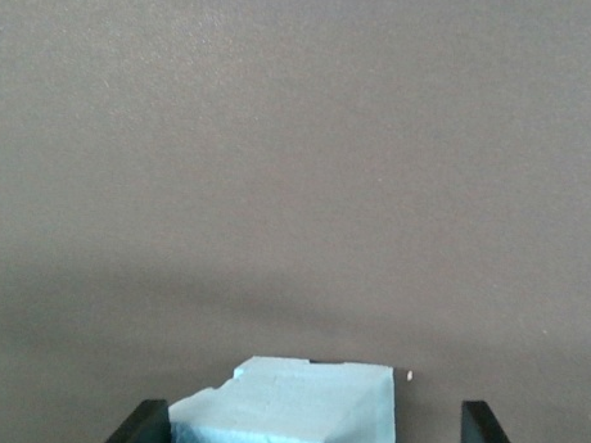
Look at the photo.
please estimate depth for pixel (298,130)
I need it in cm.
19.9 centimeters.
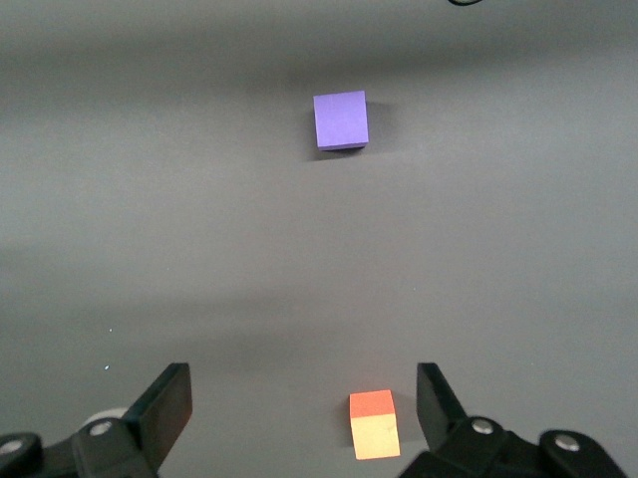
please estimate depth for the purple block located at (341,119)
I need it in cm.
46.4 centimeters.
